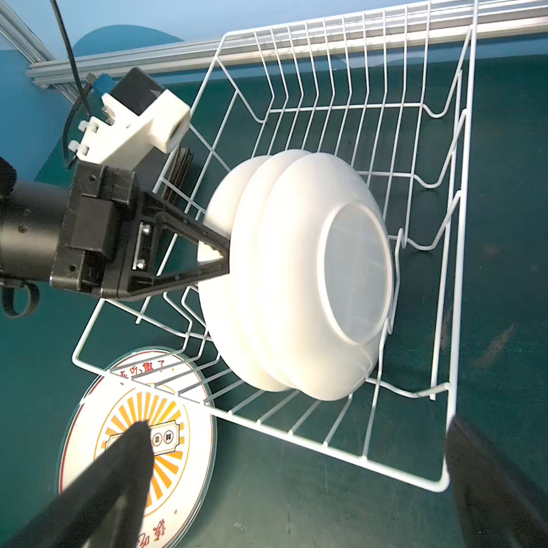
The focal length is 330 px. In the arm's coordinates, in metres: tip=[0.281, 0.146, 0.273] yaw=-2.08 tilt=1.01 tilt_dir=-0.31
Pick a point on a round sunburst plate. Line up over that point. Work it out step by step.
Round sunburst plate: pixel (113, 405)
Spot straight below the gripper: (370, 441)
Error right in the picture ≈ -0.300 m
Error up in the picture ≈ 0.039 m
Picture right, in the arm's axes = (cos(yaw), sin(yaw)) = (cos(-2.08), sin(-2.08)) = (-0.487, -0.873)
Picture up, in the arm's axes = (-sin(yaw), cos(yaw)) = (0.873, -0.487)
Move = error right * picture right + error up * picture up = -0.300 * (-0.487, -0.873) + 0.039 * (0.873, -0.487) = (0.180, 0.243) m
New position = tip + move = (0.281, 0.146) + (0.180, 0.243) = (0.461, 0.389) m
Length of the move = sqrt(0.180^2 + 0.243^2) = 0.302 m
Lined up before the move (within 0.02 m)? 0.302 >= 0.02, so no
